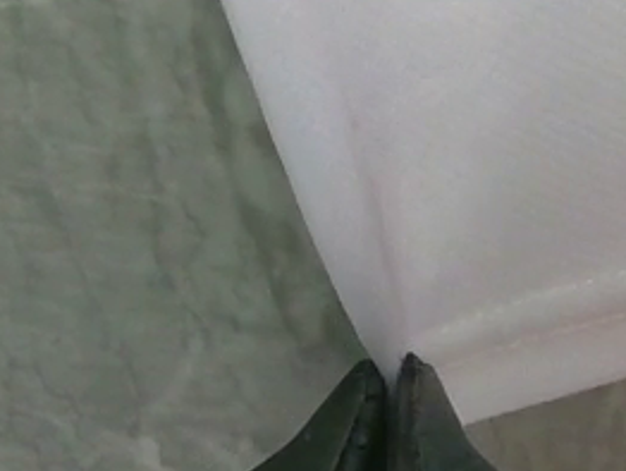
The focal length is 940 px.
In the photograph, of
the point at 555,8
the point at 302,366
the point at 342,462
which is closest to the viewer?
the point at 342,462

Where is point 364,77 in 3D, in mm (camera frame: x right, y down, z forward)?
(8, -22, 135)

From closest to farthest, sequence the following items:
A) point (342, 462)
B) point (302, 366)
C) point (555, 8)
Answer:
point (342, 462) → point (555, 8) → point (302, 366)

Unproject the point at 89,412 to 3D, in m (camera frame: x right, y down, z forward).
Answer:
(-0.036, 0.029, 0.160)

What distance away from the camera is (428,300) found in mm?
149

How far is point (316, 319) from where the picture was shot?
0.499ft

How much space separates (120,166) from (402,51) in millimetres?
44

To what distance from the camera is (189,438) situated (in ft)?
0.532

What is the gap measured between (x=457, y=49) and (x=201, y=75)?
36mm

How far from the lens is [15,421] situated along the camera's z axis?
160mm

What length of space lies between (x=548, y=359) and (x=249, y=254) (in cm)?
5.2

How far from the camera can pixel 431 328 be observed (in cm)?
15.1

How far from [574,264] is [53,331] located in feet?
0.272

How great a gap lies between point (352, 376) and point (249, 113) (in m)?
0.040

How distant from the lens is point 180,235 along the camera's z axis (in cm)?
14.6

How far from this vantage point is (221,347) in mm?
155

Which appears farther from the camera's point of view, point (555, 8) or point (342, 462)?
point (555, 8)

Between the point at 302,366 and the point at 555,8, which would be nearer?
the point at 555,8

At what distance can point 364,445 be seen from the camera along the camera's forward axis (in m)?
0.105

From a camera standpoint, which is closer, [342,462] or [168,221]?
[342,462]

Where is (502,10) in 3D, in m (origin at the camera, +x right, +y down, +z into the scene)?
(0.027, -0.031, 0.131)

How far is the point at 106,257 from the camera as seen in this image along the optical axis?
0.148 metres
